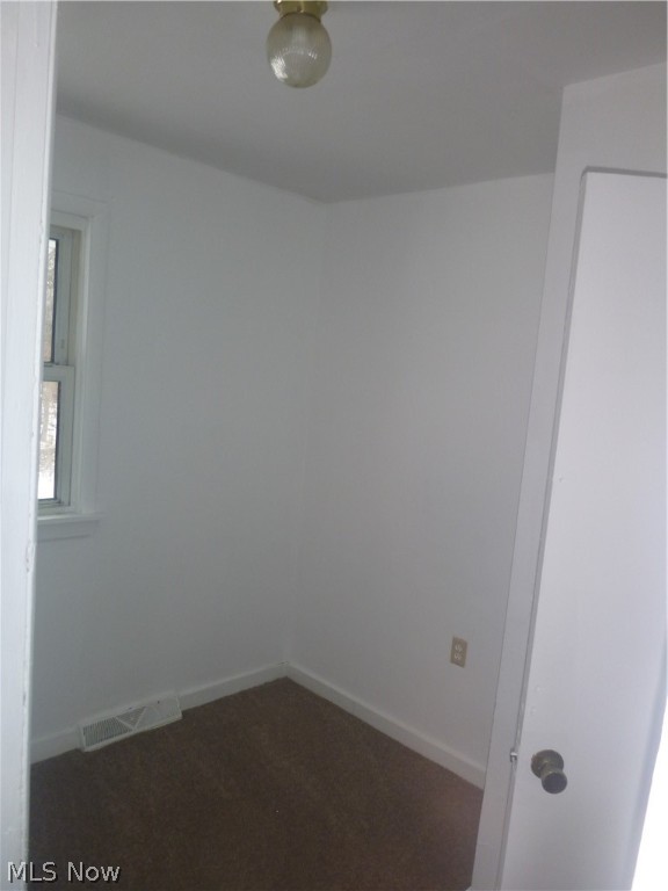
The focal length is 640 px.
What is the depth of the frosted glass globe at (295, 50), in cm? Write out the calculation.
Edges: (300, 1), (300, 89)
Real size: about 20.6 cm
Apparent size = 89 - 1 = 88 px
Depth = focal length * real size / apparent size = 640 * 20.6 / 88 = 149.8 cm
